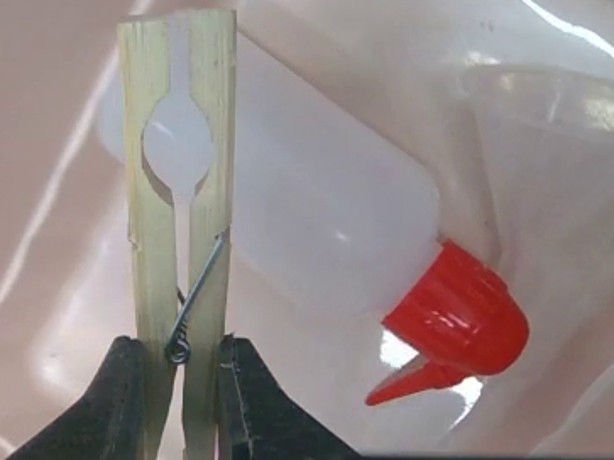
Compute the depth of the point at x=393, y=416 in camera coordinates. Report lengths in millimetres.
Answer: 275
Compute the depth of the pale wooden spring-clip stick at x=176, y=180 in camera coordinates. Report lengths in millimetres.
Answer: 132
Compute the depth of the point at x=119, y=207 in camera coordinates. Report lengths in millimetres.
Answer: 292
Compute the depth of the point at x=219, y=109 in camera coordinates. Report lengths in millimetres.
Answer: 123
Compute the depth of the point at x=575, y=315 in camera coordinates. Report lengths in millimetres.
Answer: 249
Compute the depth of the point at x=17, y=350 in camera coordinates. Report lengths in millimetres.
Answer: 302
